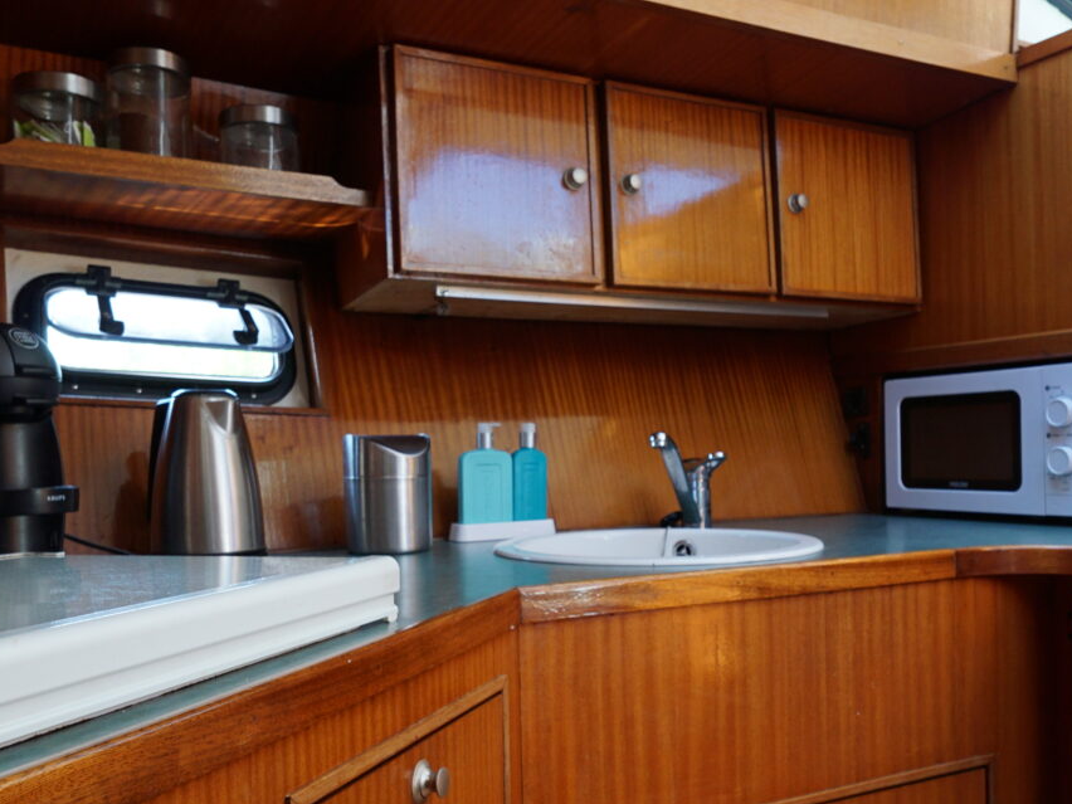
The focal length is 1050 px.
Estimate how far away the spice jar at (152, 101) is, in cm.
156.4
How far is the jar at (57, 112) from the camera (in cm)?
150.6
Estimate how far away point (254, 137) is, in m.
1.583
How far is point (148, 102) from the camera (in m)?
1.505
